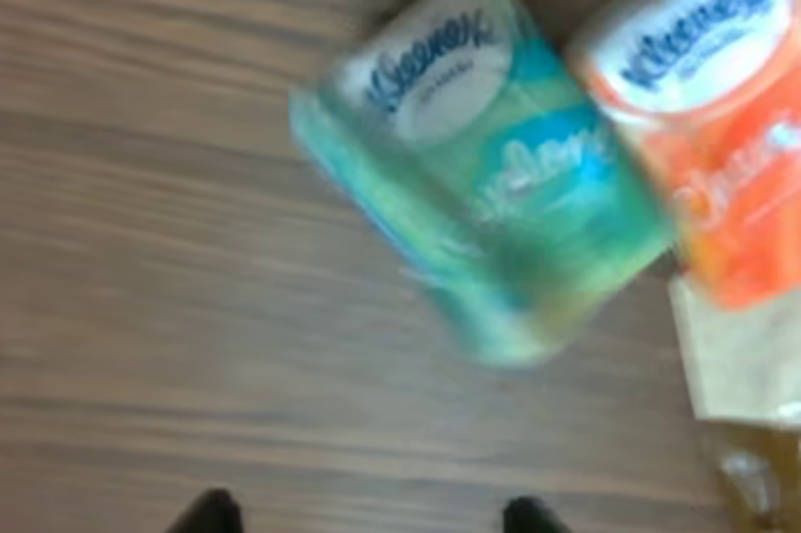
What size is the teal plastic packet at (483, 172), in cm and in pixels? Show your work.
Real span ≈ 7.9 cm
Opposite edges: (381, 33), (588, 316)
Apparent span = sqrt((588 - 381)^2 + (316 - 33)^2) = 351 px
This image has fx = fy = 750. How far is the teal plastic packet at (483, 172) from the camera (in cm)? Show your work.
Distance from the camera = focal length * real span / apparent span = 750 * 7.9 / 351 = 16.9 cm
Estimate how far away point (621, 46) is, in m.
0.151
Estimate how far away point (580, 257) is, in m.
0.163
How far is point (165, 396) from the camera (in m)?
0.250
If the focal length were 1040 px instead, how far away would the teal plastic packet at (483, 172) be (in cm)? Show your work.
Distance from the camera = focal length * real span / apparent span = 1040 * 7.9 / 351 = 23.4 cm
